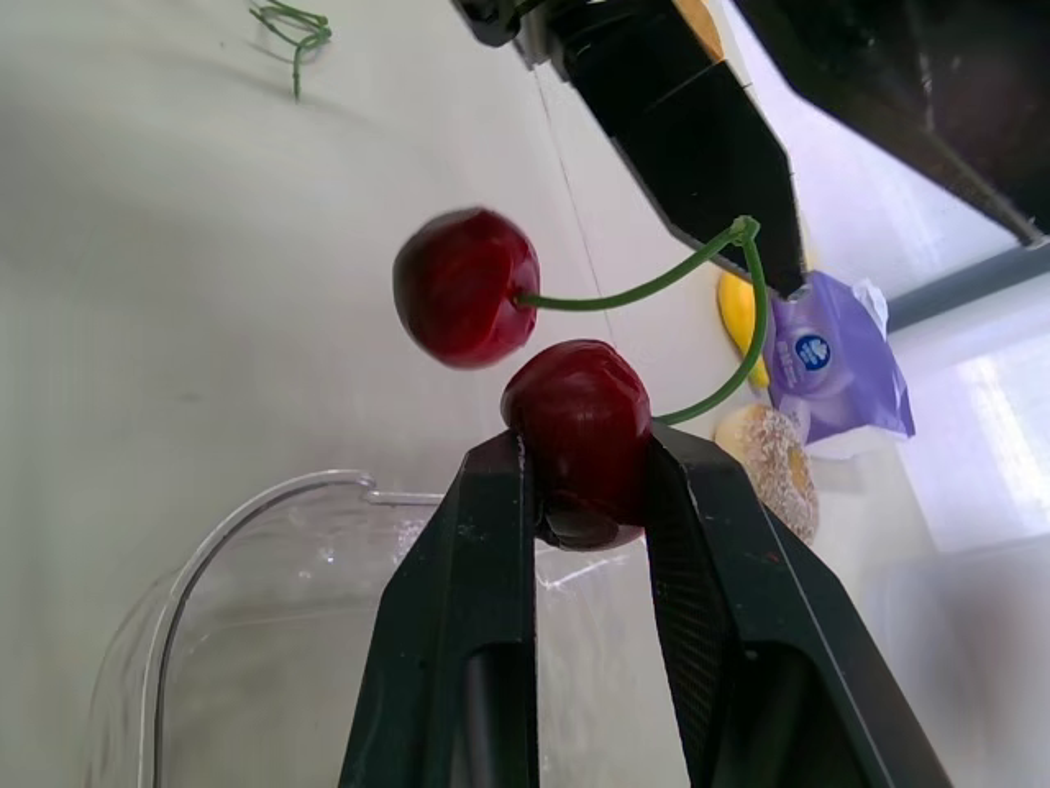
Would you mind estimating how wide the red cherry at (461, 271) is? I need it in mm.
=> 28 millimetres
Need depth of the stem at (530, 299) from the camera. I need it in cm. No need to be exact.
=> 12 centimetres
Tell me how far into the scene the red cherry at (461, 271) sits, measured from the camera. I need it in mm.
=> 119 millimetres
